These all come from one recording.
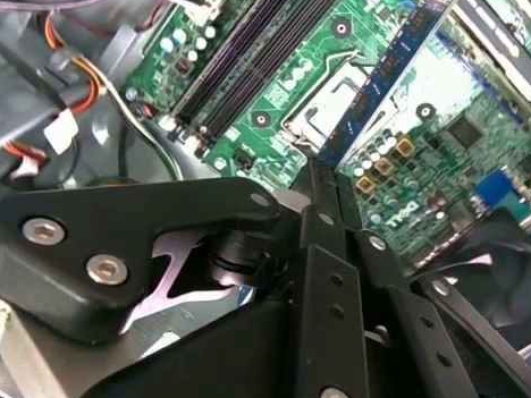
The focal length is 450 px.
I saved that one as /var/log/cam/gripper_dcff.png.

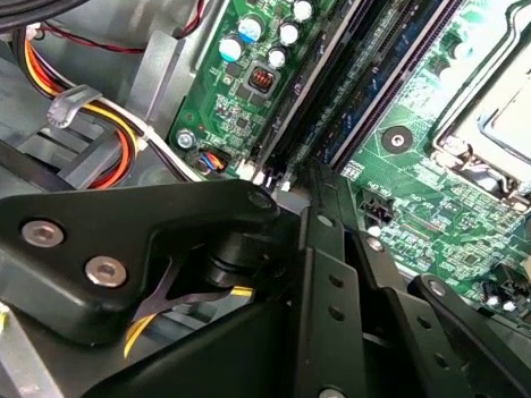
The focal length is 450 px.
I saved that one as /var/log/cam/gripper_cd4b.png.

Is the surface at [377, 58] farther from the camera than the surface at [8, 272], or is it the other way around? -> surface at [377, 58]
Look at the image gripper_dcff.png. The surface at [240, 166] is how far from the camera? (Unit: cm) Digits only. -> 31.6
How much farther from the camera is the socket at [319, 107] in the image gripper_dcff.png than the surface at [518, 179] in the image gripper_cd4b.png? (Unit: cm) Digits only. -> 11.4
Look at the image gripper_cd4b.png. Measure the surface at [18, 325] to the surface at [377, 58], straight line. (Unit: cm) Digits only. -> 13.5
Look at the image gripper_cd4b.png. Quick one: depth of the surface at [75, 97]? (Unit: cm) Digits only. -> 15.8
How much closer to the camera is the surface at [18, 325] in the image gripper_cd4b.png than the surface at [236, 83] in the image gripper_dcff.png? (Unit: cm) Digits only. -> 21.2
